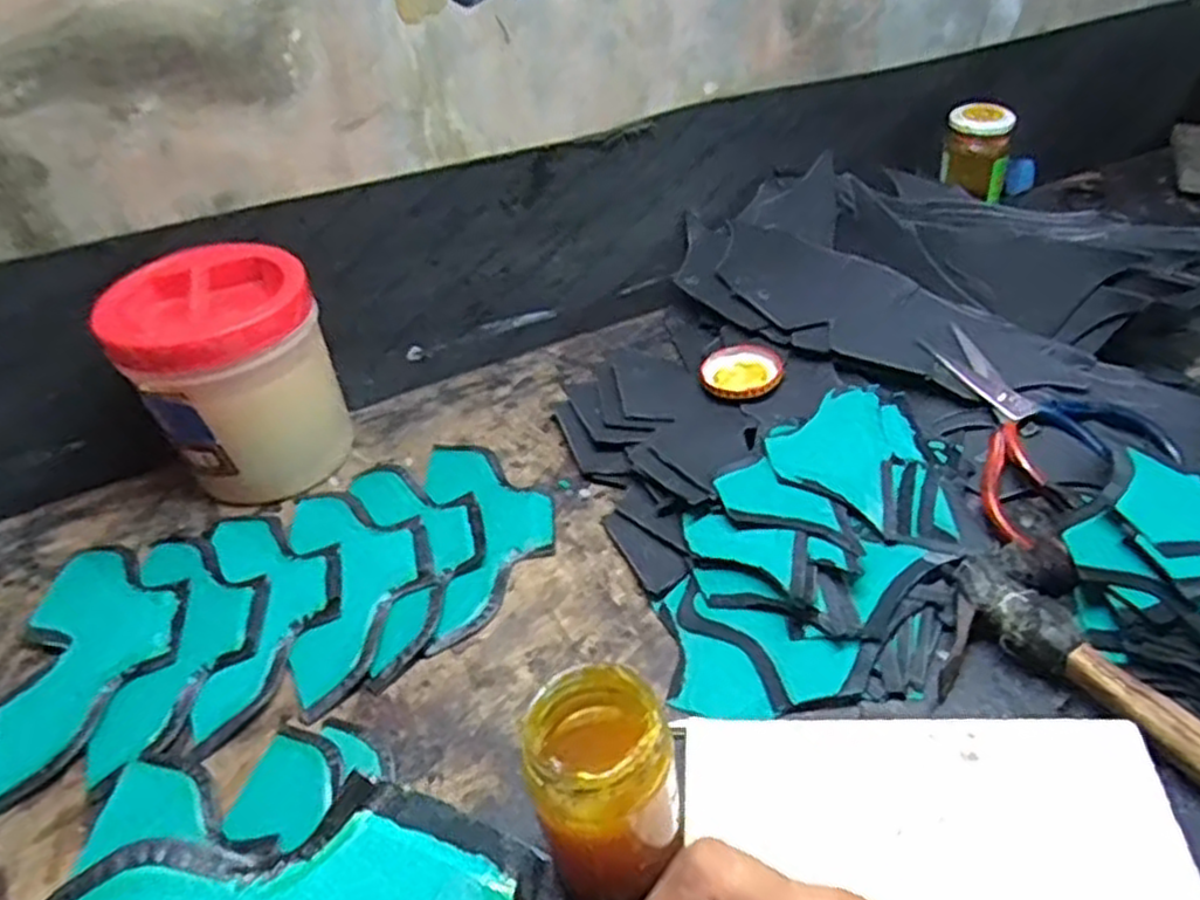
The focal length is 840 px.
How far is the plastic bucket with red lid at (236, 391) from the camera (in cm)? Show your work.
Edge pixels: (181, 251), (266, 504)
Real size ~ 18.2 cm
Apparent size = sqrt((266 - 181)**2 + (504 - 251)**2) = 267 px
Distance from the camera = focal length * real size / apparent size = 840 * 18.2 / 267 = 57.3 cm
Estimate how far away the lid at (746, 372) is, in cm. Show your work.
Edge pixels: (698, 372), (785, 372)
Real size ~ 6.6 cm
Apparent size = 785 - 698 = 87 px
Distance from the camera = focal length * real size / apparent size = 840 * 6.6 / 87 = 63.7 cm
